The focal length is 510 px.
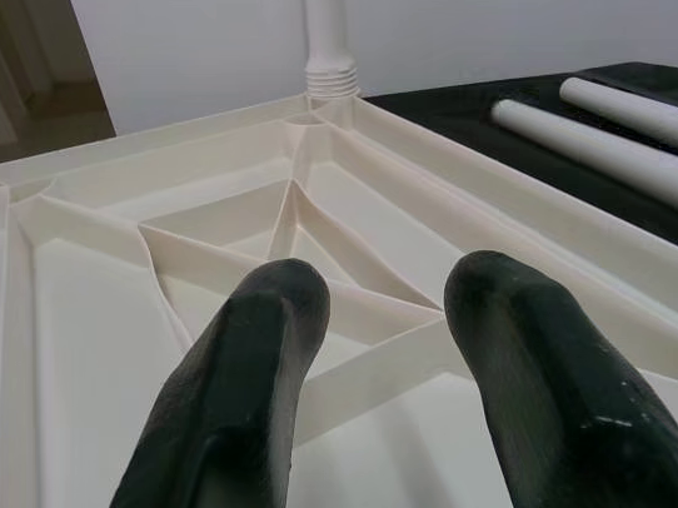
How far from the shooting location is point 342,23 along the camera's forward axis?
481 millimetres

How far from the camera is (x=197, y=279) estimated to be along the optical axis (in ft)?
0.89

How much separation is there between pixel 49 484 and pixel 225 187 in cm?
25.3

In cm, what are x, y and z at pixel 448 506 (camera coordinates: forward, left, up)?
(16.5, -3.6, -8.2)

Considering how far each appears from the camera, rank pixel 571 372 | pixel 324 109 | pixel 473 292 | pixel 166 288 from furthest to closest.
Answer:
1. pixel 324 109
2. pixel 166 288
3. pixel 473 292
4. pixel 571 372

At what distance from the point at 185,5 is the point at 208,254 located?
11.76 inches

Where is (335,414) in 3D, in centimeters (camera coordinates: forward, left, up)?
(19.2, 0.1, -6.1)

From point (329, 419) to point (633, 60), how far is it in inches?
23.66

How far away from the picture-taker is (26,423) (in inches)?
7.48

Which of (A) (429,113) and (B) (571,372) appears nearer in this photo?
(B) (571,372)

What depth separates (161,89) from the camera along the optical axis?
486 millimetres

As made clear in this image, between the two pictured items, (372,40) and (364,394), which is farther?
(372,40)

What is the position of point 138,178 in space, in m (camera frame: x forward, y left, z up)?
(0.383, 0.150, 0.056)

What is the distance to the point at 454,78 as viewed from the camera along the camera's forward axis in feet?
1.78

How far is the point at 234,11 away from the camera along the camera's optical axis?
18.22 inches

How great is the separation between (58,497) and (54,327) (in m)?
0.11

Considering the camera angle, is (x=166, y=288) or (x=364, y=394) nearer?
(x=364, y=394)

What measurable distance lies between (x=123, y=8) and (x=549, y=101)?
411 millimetres

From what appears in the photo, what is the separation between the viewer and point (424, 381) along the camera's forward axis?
20.9cm

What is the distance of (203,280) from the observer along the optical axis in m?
0.27

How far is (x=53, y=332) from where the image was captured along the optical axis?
0.803 ft

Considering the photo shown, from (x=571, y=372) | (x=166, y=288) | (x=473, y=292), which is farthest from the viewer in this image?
(x=166, y=288)

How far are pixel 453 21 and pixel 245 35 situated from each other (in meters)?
0.21
